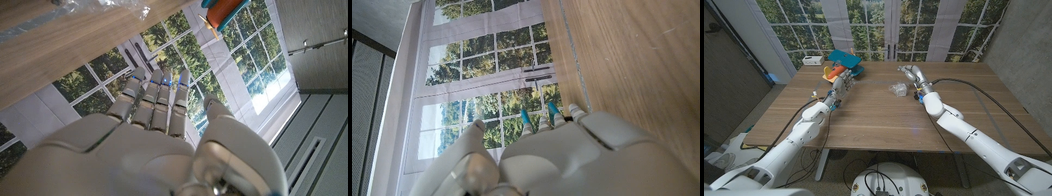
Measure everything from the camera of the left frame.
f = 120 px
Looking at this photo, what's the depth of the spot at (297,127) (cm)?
about 150.6 centimetres

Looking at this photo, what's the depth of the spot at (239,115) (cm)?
about 69.1 centimetres

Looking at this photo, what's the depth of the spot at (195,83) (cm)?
about 58.0 centimetres

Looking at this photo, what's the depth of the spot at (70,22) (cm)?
about 21.9 centimetres

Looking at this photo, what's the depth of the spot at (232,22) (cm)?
about 65.0 centimetres

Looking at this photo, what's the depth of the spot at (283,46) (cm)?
about 80.2 centimetres

